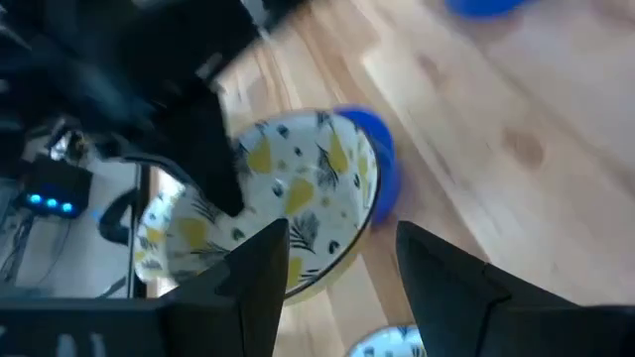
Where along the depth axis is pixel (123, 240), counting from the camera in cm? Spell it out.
Fifty-four centimetres.
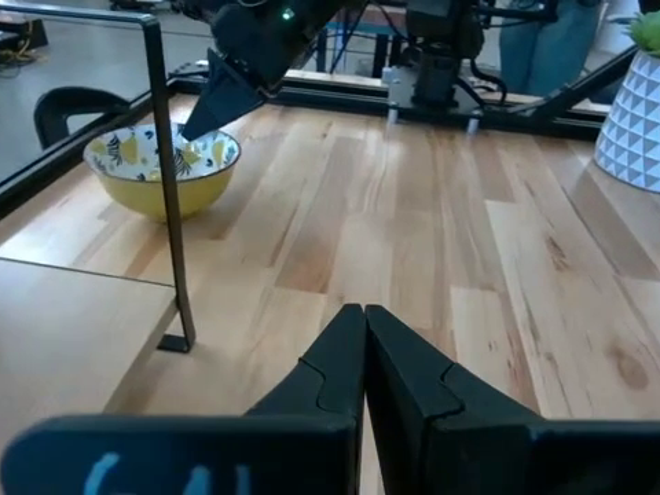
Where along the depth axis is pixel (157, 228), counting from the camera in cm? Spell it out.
Thirty-seven centimetres.
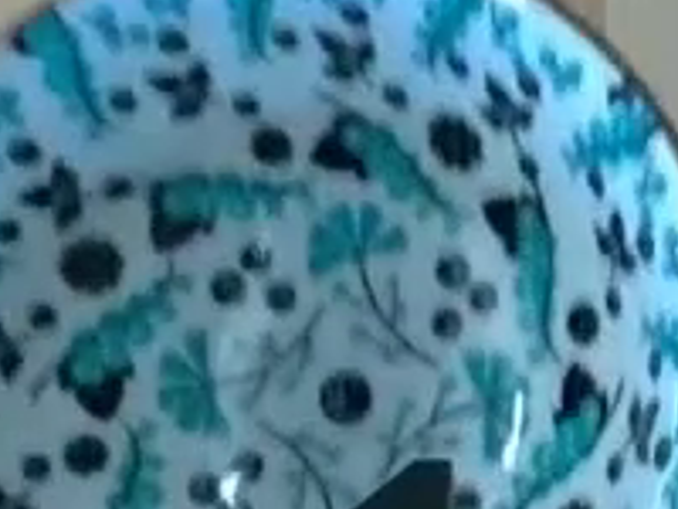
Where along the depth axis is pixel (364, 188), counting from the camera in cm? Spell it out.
Eighteen centimetres.
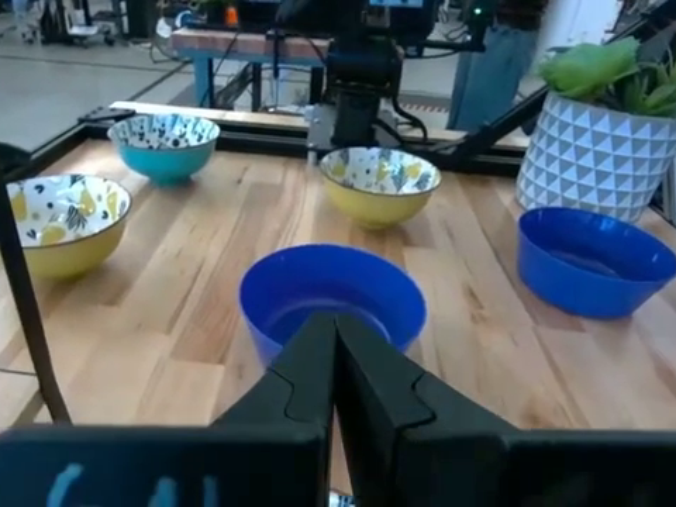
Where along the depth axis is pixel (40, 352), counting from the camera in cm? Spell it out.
Twenty centimetres.
